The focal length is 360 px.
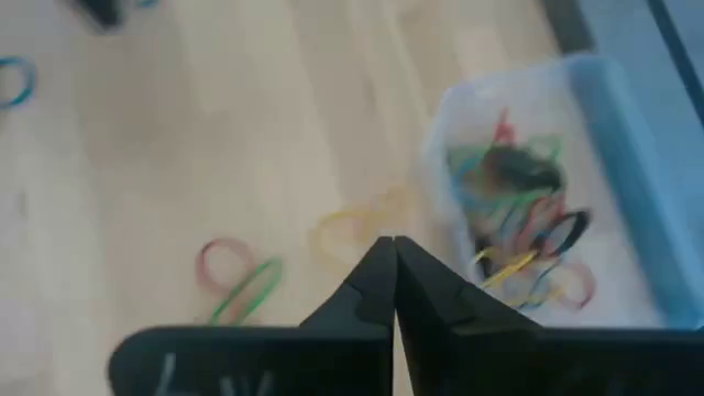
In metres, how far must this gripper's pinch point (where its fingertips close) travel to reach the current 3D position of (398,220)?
0.19

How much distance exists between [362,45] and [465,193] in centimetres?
16.2

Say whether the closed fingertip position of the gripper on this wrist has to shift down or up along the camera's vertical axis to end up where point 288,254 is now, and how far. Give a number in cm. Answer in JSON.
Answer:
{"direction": "down", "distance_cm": 2.6}

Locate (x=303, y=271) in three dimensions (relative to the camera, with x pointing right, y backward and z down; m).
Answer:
(-0.038, -0.284, 0.058)

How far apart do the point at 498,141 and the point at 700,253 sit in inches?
8.25

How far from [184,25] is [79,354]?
27.2 centimetres

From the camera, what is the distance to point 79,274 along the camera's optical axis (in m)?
0.26

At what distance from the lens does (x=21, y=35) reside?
0.29 m

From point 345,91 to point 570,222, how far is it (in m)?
0.22

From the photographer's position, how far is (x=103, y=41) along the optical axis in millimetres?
296

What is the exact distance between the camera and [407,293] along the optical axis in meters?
0.08

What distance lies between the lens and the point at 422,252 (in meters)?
0.09

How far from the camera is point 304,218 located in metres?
0.29

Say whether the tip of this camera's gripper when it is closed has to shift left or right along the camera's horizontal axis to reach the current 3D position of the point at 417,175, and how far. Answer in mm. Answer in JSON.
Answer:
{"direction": "right", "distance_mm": 47}

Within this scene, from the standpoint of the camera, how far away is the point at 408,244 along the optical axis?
0.10m

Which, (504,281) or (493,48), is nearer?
(504,281)

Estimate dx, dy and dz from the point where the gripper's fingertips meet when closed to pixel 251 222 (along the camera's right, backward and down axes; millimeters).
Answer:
(-90, -176, 1)

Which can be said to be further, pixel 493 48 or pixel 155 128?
pixel 493 48

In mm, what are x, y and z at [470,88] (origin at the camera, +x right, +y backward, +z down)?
(111, -330, -102)

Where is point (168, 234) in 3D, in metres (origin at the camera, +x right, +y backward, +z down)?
(-0.141, -0.276, 0.028)

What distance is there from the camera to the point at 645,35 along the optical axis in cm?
36.3

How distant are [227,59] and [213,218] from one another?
0.14 m

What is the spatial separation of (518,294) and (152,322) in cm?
29.0

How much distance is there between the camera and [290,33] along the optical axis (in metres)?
0.32
